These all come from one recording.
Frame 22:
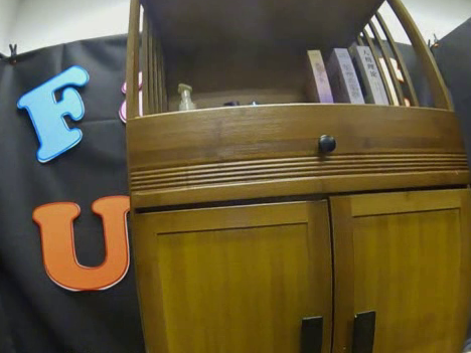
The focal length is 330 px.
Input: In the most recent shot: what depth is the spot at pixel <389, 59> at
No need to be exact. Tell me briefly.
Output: I'd say 26 inches.
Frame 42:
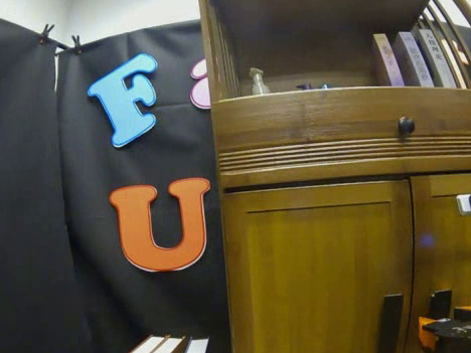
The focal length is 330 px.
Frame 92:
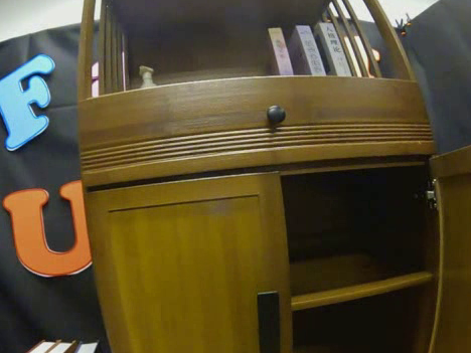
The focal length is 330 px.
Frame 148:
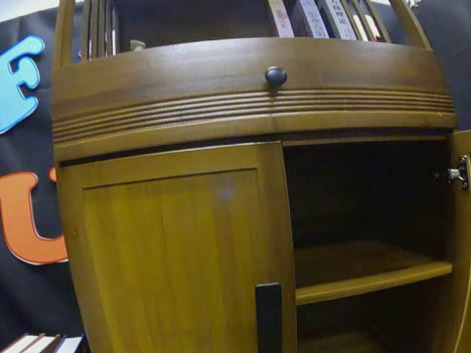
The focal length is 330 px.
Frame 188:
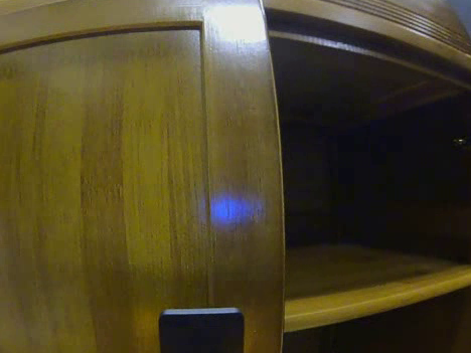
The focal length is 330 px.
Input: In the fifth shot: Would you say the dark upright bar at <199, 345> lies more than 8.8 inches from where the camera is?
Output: No
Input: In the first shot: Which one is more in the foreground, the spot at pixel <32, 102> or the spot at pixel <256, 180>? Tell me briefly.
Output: The nearer one is the spot at pixel <256, 180>.
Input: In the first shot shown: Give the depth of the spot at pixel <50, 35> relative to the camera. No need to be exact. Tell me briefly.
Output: 42 inches, roughly.
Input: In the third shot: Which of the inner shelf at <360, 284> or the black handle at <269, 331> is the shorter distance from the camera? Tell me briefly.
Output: The black handle is the nearer one.
